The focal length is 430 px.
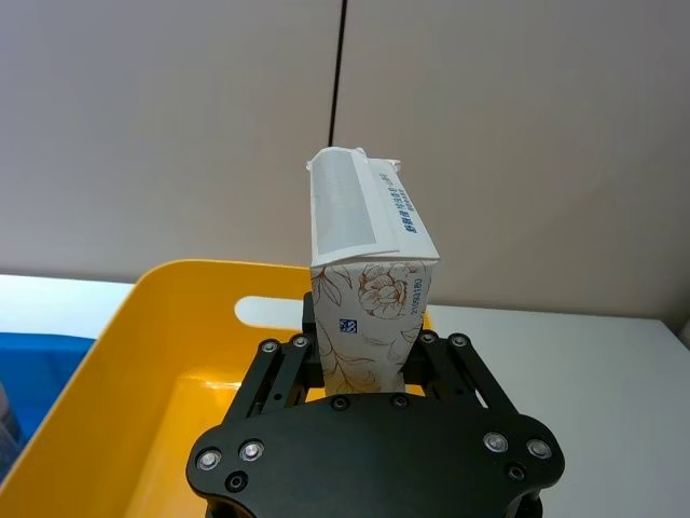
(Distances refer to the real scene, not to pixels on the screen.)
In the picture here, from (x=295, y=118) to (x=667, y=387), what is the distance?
46.6 centimetres

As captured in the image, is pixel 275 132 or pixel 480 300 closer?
pixel 275 132

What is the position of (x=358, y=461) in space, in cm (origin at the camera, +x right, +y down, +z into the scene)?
(0.3, 4.9, 10.2)

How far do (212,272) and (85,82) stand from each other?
0.667ft

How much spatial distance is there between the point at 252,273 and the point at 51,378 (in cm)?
16.5

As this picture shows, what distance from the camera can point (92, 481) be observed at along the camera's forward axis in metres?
0.243

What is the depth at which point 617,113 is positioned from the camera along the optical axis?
392mm

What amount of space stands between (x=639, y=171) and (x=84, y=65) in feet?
1.721

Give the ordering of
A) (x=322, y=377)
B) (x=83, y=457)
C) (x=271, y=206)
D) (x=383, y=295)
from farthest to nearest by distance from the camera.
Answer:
(x=271, y=206) > (x=83, y=457) > (x=322, y=377) > (x=383, y=295)

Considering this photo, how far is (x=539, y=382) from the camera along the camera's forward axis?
16.44 inches

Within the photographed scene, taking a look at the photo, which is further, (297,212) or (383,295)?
(297,212)

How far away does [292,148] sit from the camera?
39.6 centimetres

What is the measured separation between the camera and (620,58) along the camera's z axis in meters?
0.364

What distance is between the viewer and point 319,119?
1.252 ft

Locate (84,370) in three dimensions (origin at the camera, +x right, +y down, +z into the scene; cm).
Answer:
(-14.3, 6.2, 22.9)

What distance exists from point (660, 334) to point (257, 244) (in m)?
0.494

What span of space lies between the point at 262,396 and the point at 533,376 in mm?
361

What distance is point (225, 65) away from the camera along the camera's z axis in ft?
1.151

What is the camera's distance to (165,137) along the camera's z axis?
1.256 feet

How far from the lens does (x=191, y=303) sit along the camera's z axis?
32.4 centimetres

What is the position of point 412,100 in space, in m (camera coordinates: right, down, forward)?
(0.058, -0.139, 0.376)

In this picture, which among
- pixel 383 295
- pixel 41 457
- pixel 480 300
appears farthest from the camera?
pixel 480 300
